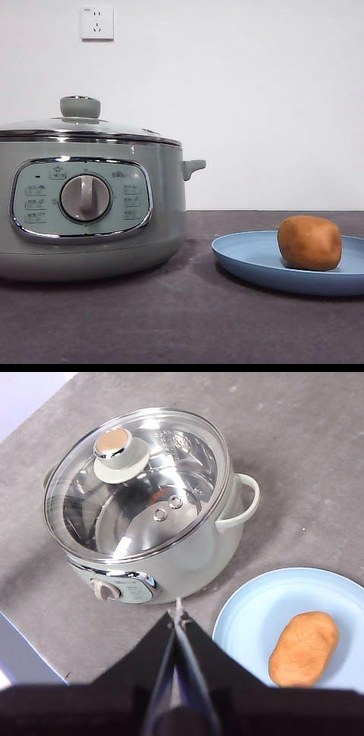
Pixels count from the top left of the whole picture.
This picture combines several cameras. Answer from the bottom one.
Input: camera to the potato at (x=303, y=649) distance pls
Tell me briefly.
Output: 34.3 cm from the camera.
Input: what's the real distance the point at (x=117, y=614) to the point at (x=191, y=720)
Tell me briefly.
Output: About 42.8 cm, straight-line.
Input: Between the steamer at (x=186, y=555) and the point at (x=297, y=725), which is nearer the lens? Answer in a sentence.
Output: That would be the point at (x=297, y=725).
